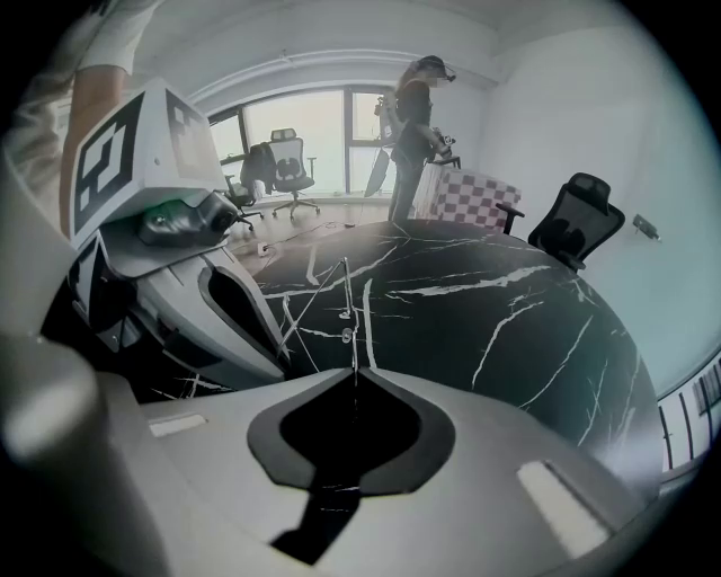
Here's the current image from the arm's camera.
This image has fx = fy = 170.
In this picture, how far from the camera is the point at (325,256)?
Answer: 10.4 in
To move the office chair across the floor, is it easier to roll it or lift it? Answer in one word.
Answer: Roll
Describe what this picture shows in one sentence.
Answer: A fisheye view from a gripper shows a dark table with white veins, another gripper with square black-and-white markers on the left, and a person in a cap standing in a bright room with office chairs.
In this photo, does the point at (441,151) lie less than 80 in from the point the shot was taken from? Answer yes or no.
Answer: yes
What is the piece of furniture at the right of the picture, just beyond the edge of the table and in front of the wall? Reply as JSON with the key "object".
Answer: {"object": "office chair"}
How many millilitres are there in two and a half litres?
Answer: There are 2,500 millilitres in two and a half litres.
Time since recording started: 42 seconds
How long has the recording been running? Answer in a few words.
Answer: 42 seconds
